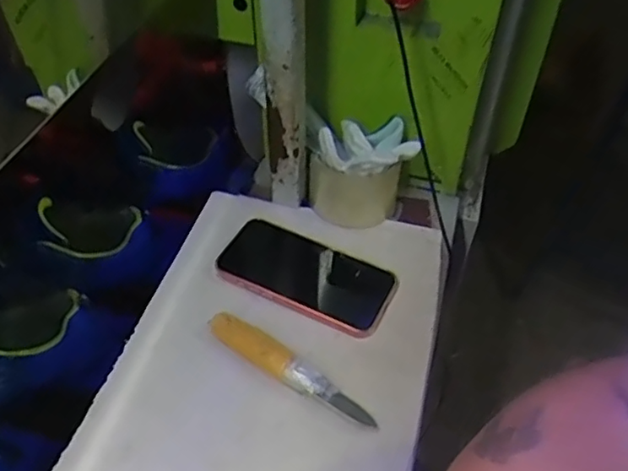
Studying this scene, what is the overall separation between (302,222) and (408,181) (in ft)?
0.55

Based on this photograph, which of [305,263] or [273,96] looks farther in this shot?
[305,263]

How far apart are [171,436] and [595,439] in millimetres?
324

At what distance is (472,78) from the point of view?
0.61m

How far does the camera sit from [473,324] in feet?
6.35

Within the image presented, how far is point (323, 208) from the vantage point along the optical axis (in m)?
0.66

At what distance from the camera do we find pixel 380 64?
24.24 inches

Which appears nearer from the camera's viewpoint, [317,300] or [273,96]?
[273,96]

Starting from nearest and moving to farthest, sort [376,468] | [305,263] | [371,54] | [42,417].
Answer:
1. [376,468]
2. [42,417]
3. [371,54]
4. [305,263]

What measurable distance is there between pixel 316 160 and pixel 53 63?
1.144 feet

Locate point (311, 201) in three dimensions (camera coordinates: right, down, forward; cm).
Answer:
(-0.3, -3.8, 66.5)

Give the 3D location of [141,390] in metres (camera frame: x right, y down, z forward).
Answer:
(-0.147, 0.131, 0.513)

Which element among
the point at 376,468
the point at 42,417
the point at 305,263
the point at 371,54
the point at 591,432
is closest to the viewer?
the point at 591,432

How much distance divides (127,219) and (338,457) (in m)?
0.33

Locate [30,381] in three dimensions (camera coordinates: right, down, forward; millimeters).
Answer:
(-257, 132, 548)

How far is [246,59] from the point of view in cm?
64.9

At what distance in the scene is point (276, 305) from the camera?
56.0 cm

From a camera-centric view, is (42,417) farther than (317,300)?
No

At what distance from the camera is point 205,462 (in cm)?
47.5

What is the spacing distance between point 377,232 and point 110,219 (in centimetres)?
27.9

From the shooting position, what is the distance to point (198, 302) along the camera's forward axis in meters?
0.57

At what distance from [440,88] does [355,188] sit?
0.13 meters

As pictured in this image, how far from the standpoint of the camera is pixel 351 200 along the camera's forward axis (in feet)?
2.10
